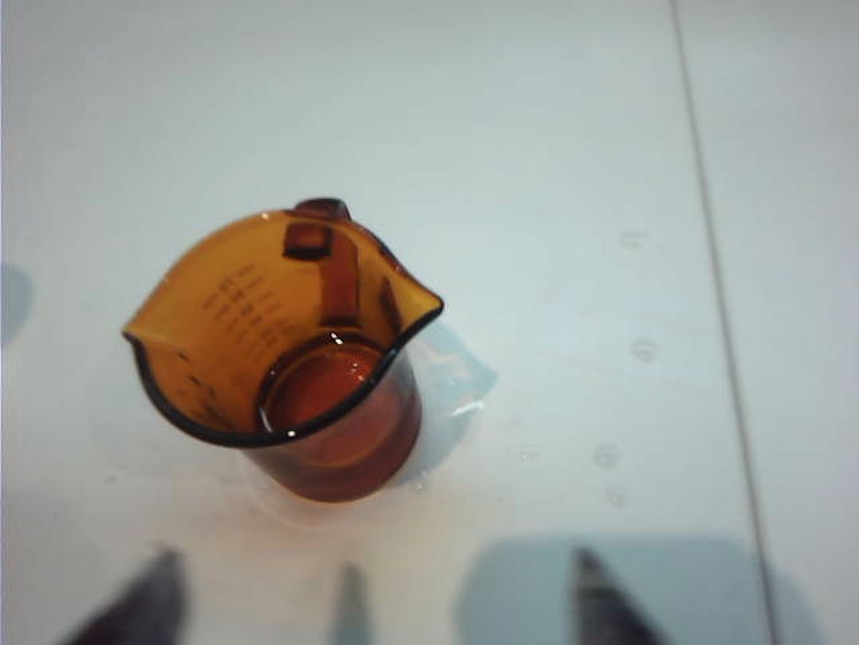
the cup at (289, 362) side relative to gripper (left/right): left
estimated depth of the cup at (289, 362): 18.6 centimetres
